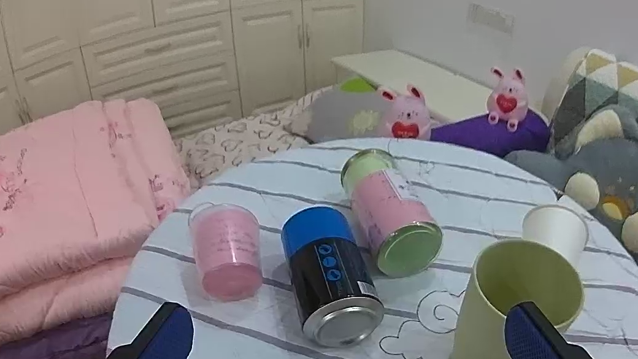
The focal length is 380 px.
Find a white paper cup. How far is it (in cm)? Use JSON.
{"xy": [554, 226], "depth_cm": 31.4}
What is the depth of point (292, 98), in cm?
216.5
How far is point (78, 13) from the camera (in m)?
1.294
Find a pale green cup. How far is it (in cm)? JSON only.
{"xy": [516, 270], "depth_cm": 25.3}
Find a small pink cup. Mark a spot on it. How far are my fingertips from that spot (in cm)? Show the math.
Where the fingertips would meet: at (345, 294), depth: about 13.1 cm
Small pink cup: at (223, 231), depth: about 31.9 cm
Ahead = object depth - fingertip depth = 31.9 - 13.1 = 18.8 cm
Right of the fingertips: about -10.7 cm
Down from the fingertips: about -0.4 cm
Distance = sqrt(ahead^2 + right^2 + down^2) = sqrt(18.8^2 + (-10.7)^2 + (-0.4)^2) = 21.6 cm
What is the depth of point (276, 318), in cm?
31.2
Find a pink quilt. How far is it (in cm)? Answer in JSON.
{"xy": [35, 223], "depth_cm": 63.2}
